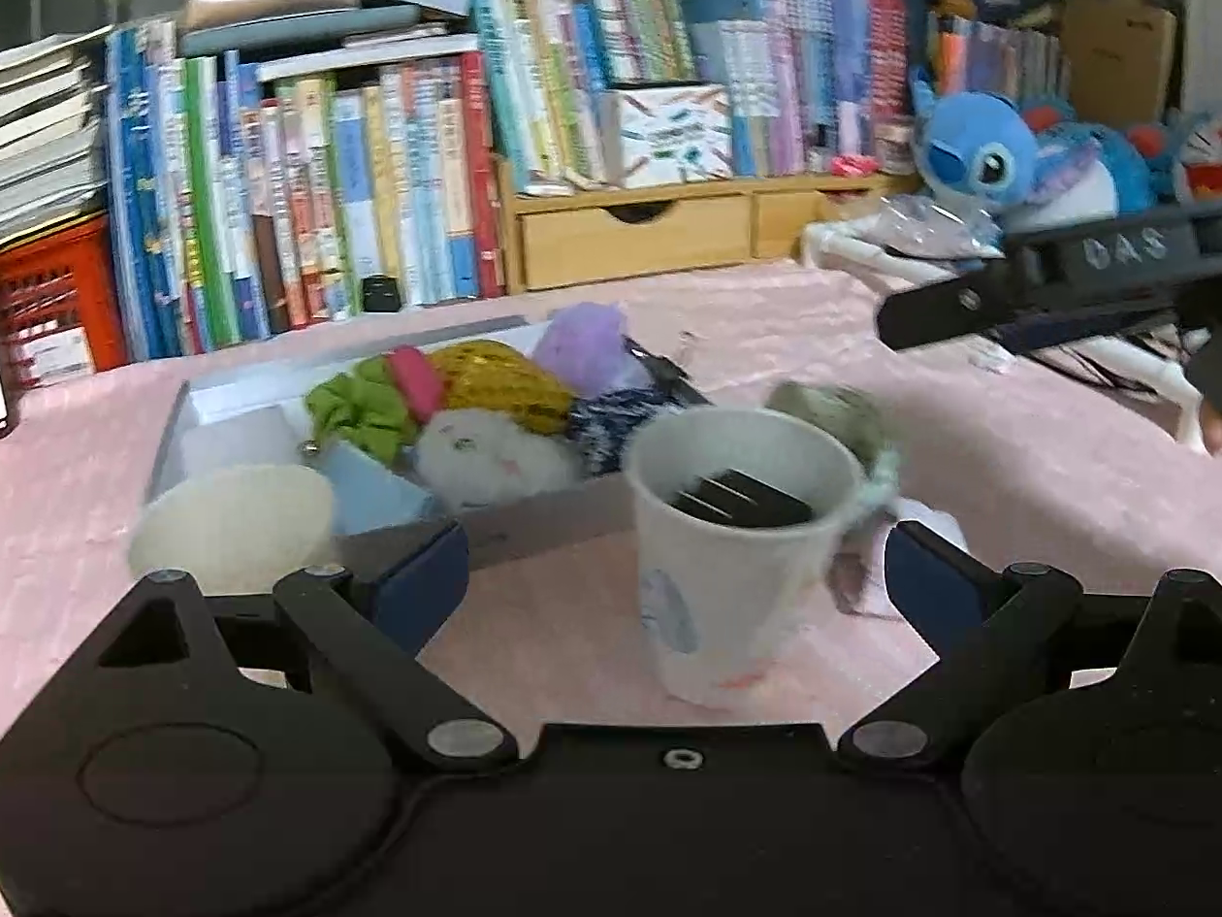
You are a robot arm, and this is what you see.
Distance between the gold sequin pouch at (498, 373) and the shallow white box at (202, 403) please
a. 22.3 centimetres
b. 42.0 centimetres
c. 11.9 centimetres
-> a. 22.3 centimetres
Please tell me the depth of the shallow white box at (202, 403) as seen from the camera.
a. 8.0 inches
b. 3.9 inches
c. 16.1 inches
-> c. 16.1 inches
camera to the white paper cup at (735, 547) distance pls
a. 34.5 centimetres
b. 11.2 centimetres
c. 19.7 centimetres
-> c. 19.7 centimetres
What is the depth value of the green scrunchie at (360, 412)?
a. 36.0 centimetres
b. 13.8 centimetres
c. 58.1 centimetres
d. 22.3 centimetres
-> a. 36.0 centimetres
